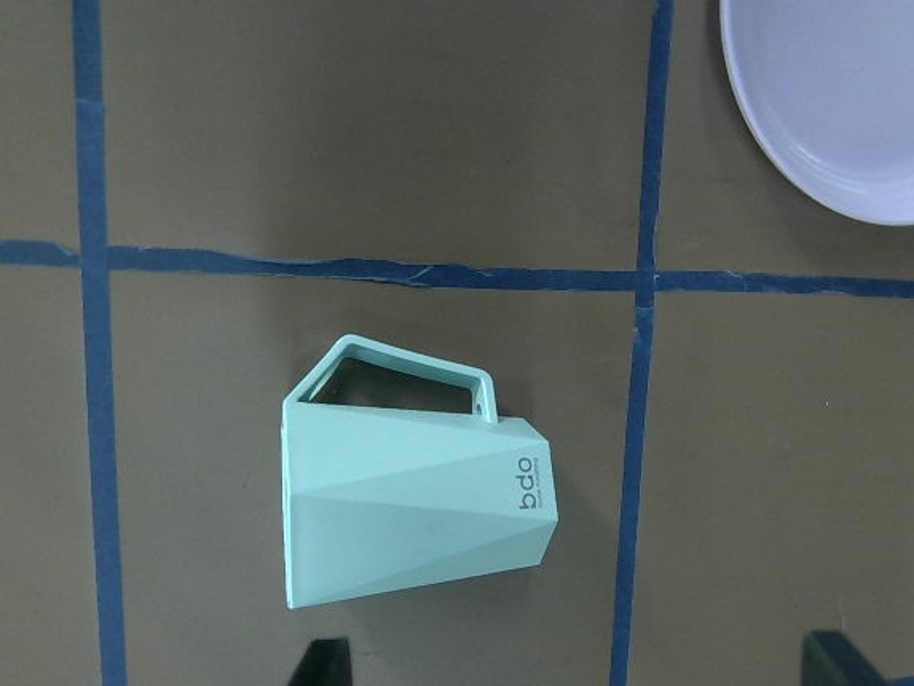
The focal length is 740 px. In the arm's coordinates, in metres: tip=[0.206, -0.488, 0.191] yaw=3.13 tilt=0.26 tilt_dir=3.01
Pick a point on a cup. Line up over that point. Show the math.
Cup: pixel (409, 501)
Spot straight below the gripper: (461, 489)
Offset right in the image ≈ -0.021 m
Offset up in the image ≈ -0.001 m
Image right, in the arm's axes = (cos(yaw), sin(yaw)) = (cos(3.13), sin(3.13)) = (-1.000, 0.012)
Image up, in the arm's axes = (-sin(yaw), cos(yaw)) = (-0.012, -1.000)
Move = offset right * image right + offset up * image up = -0.021 * (-1.000, 0.012) + (-0.001) * (-0.012, -1.000) = (0.021, 0.001) m
New position = tip + move = (0.206, -0.488) + (0.021, 0.001) = (0.227, -0.487) m
Distance to move = sqrt(0.021^2 + 0.001^2) = 0.021 m
Already lined up (within 0.02 m)? 0.021 >= 0.02, so no
